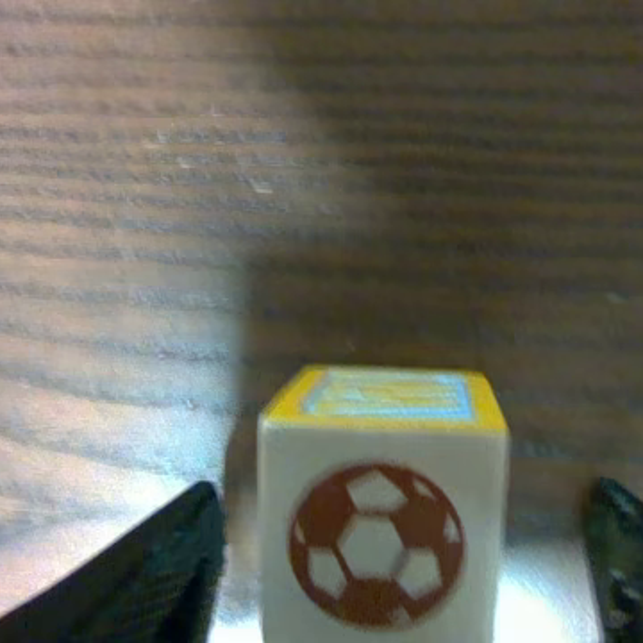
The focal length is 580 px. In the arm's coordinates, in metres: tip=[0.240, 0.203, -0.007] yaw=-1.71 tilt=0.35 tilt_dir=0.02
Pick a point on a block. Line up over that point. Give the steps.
Block: pixel (383, 438)
Where the gripper would land: (393, 531)
Offset right in the picture ~ 0.000 m
Offset up in the picture ~ 0.023 m
Picture right, in the arm's axes = (cos(yaw), sin(yaw)) = (cos(-1.71), sin(-1.71)) = (-0.139, -0.990)
Picture up, in the arm's axes = (-sin(yaw), cos(yaw)) = (0.990, -0.139)
Move = offset right * picture right + offset up * picture up = 0.000 * (-0.139, -0.990) + 0.023 * (0.990, -0.139) = (0.023, -0.003) m
Goal = tip + move = (0.240, 0.203) + (0.023, -0.003) = (0.263, 0.200) m
Length of the move = sqrt(0.023**2 + (-0.003)**2) = 0.023 m
Already lined up (within 0.02 m)? 0.023 >= 0.02, so no
